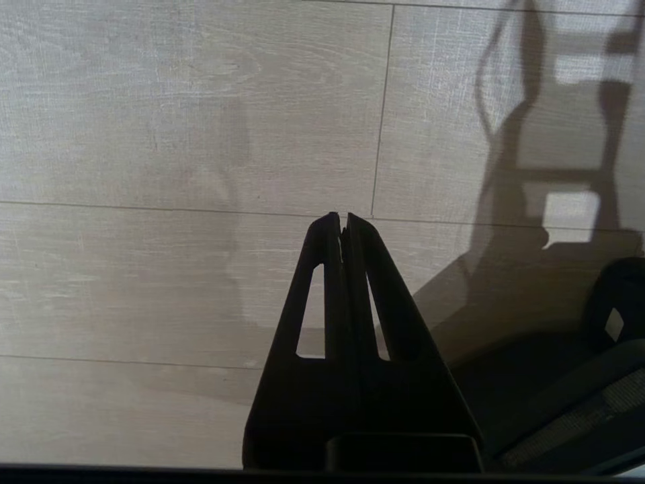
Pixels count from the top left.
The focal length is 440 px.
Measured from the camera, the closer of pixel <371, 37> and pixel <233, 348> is pixel <371, 37>.
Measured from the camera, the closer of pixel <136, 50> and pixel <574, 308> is pixel <136, 50>.
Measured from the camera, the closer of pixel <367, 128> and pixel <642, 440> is pixel <642, 440>.
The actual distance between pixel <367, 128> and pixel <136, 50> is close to 8.7 inches.
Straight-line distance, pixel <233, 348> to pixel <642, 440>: 15.1 inches.
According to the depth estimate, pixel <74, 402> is 21.3 inches from the camera.
